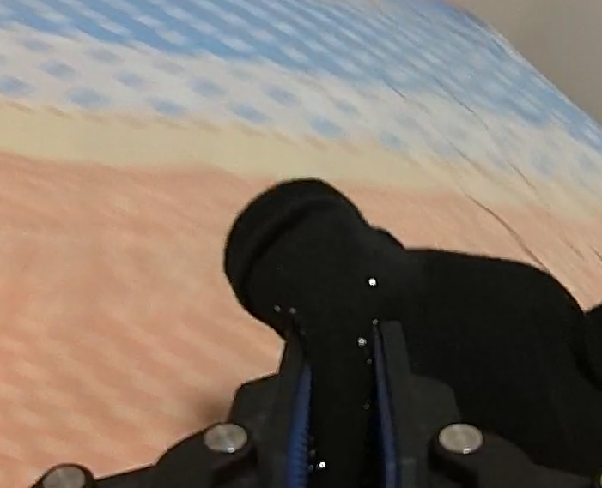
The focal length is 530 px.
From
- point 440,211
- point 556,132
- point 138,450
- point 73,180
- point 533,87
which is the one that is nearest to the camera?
point 138,450

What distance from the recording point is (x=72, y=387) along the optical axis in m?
0.232

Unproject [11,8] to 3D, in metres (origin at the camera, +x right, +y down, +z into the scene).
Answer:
(-0.348, -0.268, 0.508)

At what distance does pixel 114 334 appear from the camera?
25.9 centimetres

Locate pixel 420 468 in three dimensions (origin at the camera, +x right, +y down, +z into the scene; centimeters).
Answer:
(1.9, 3.8, 8.1)

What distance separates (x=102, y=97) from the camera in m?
0.425

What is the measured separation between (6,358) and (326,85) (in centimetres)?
45.1

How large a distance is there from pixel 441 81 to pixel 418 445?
697 mm

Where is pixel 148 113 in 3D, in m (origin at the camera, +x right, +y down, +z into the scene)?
(-0.131, -0.109, 0.427)

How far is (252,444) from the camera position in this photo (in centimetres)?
8.4

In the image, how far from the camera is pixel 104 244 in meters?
0.305

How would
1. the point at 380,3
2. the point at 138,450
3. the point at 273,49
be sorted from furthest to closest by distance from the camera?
the point at 380,3
the point at 273,49
the point at 138,450

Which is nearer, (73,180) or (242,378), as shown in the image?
(242,378)

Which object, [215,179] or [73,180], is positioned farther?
[215,179]

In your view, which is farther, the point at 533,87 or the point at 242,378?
the point at 533,87

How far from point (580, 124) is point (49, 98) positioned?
0.778 metres

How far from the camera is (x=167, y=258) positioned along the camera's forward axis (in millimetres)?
307

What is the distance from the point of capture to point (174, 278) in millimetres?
296

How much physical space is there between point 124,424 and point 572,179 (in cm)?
57.1

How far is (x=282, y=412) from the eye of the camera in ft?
0.320

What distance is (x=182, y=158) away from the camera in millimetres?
391

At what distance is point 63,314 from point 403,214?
0.262 m

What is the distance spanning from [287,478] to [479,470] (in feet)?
0.101
